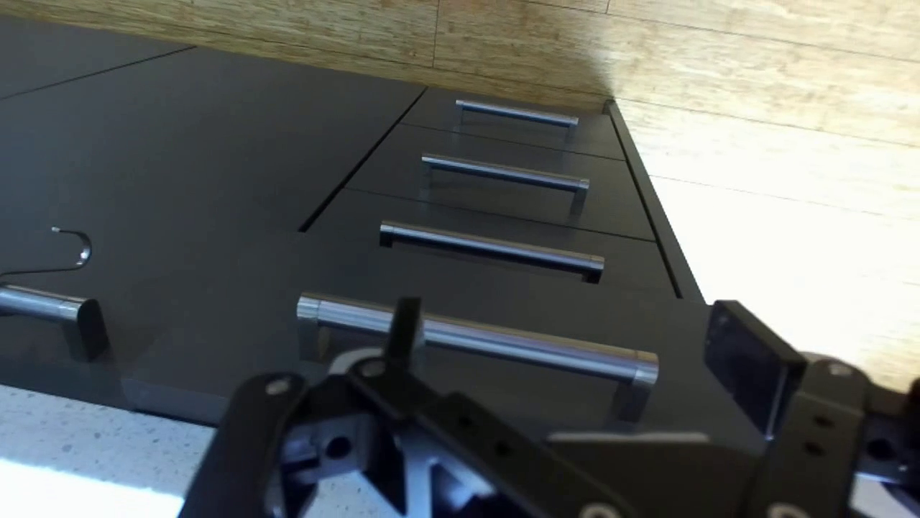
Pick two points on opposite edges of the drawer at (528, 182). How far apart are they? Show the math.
True size ≈ 31.5 cm
Opposite edges: (371, 156), (640, 201)
Apparent size = √((640 - 371)² + (201 - 156)²) = 273 px
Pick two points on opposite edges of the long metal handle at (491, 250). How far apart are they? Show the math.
True size ≈ 17.2 cm
Opposite edges: (380, 231), (602, 270)
Apparent size = √((602 - 380)² + (270 - 231)²) = 225 px
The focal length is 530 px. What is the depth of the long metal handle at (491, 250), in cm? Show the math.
Distance = focal length · true size / apparent size = 530 · 17.2 / 225 = 40.5 cm
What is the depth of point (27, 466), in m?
0.227
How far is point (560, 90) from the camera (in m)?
1.016
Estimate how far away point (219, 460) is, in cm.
8.7
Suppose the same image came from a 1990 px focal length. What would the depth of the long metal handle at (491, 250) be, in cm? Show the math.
Distance = focal length · true size / apparent size = 1990 · 17.2 / 225 = 152.1 cm
